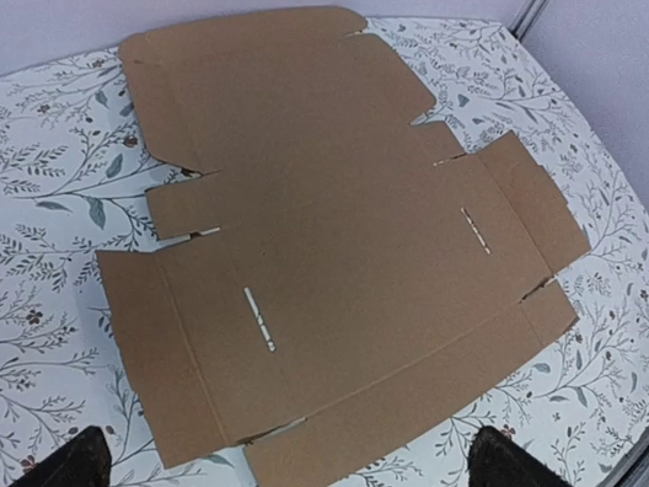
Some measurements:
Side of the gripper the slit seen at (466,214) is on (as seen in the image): right
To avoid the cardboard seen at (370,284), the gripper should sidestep left.
